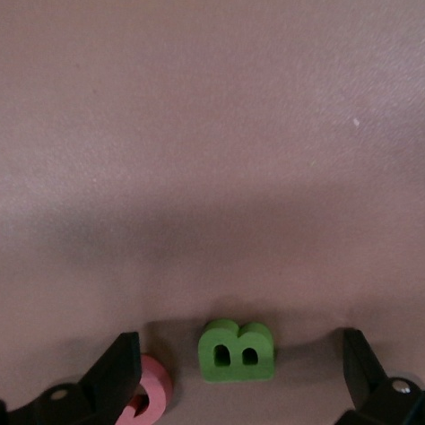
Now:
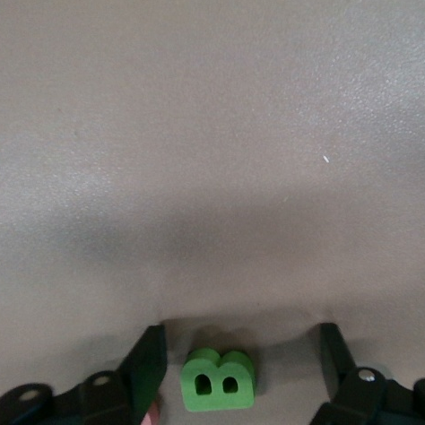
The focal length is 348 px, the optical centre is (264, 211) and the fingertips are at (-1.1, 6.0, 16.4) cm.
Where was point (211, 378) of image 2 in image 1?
[230, 349]
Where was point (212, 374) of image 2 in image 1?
[232, 344]
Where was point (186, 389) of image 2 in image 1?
[203, 360]
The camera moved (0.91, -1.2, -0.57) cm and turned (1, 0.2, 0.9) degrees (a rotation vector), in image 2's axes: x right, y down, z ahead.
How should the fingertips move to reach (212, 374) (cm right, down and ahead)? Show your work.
Same point in image 1: (232, 344)
Lens distortion: small
Corrected for the turn = (232, 344) rotated by (-1, -0.2, -0.9) degrees = (233, 352)
Parallax in y = 352 - 374 = -22 px
Pixels from centre = 352 - 211 = 141 px
Depth = (focal length × move down - pixels from centre × move ahead) / parallax = (348 × (-1.2) - 141 × (-0.57)) / (-22) = (-417.6 - (-80.37)) / (-22) = -337.23 / (-22) = 15.3 cm
Right of the camera = (x - centre x) × depth / focal length = (212 - 264) × 15.3 / 348 = -2.3 cm
Down from the camera = (y - centre y) × depth / focal length = (374 - 211) × 15.3 / 348 = 7.2 cm
Offset = (right, down, depth) - fingertips = (-2.3, 7.2, 15.3) - (-1.1, 6.0, 16.4) = (-1.2, 1.2, -1.1) cm
Would closing now pinch that exact spot? maybe
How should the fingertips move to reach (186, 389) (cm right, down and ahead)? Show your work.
Same point in image 1: (203, 360)
Lens distortion: small
Corrected for the turn = (203, 360) rotated by (-1, -0.2, -0.9) degrees = (204, 368)
Parallax in y = 368 - 389 = -21 px
Pixels from centre = 368 - 211 = 157 px
Depth = (focal length × move down - pixels from centre × move ahead) / parallax = (348 × (-1.2) - 157 × (-0.57)) / (-21) = (-417.6 - (-89.49)) / (-21) = -328.11 / (-21) = 15.6 cm
Right of the camera ≈ -3.6 cm
Down from the camera ≈ 8.1 cm
Offset = (right, down, depth) - fingertips = (-3.6, 8.1, 15.6) - (-1.1, 6.0, 16.4) = (-2.5, 2.1, -0.8) cm
Would closing now pinch that exact spot? no
